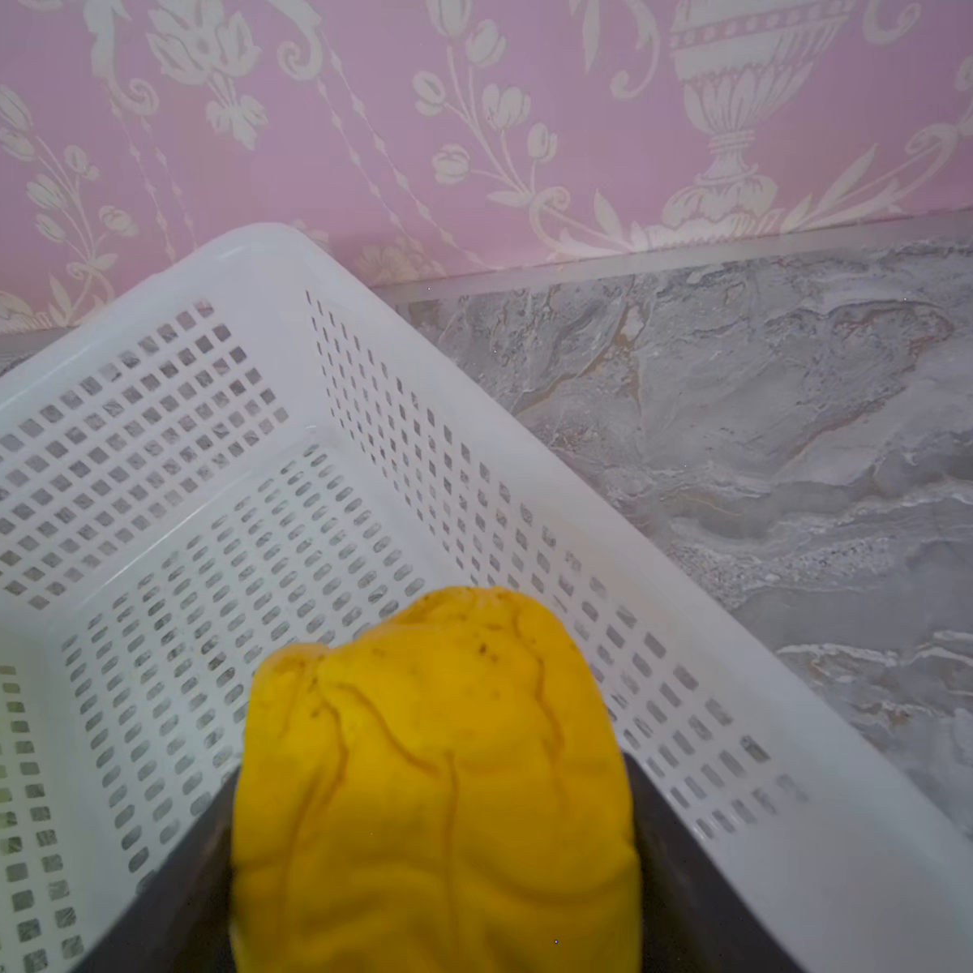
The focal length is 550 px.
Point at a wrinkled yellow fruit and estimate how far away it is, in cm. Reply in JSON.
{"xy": [435, 805], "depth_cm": 6.8}
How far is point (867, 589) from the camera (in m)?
0.23
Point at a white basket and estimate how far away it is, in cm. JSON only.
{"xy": [235, 468], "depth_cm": 31.4}
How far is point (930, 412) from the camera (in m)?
0.26
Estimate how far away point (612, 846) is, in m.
0.07
